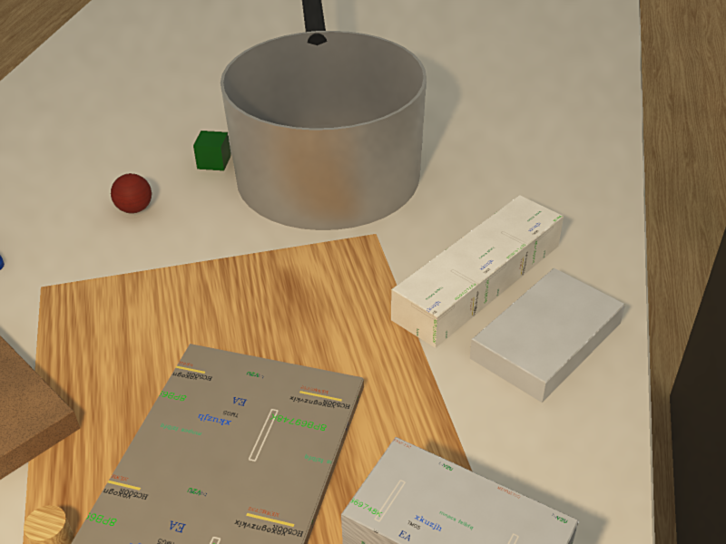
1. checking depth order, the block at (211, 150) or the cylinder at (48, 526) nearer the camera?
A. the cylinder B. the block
A
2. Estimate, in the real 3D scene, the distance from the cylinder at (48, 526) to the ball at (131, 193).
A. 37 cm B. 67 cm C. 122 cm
A
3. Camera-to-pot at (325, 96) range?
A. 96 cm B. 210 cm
A
